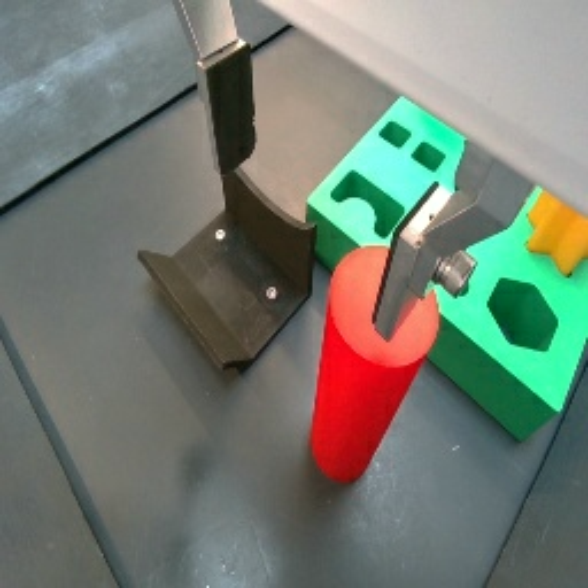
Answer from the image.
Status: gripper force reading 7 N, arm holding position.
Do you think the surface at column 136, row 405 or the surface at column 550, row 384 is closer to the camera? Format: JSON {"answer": "surface at column 550, row 384"}
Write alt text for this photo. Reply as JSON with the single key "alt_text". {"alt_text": "A robot gripper above a red cylinder, beside a green block with shaped holes and a black curved holder."}
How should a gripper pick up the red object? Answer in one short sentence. Grip it evenly on opposite sides and keep it upright so it doesn't tip over.
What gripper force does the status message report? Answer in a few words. 7 N
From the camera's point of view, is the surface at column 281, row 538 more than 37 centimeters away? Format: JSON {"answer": false}
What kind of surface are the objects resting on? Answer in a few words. A flat, dark grey surface
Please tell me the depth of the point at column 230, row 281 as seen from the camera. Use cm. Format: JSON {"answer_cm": 34.2}
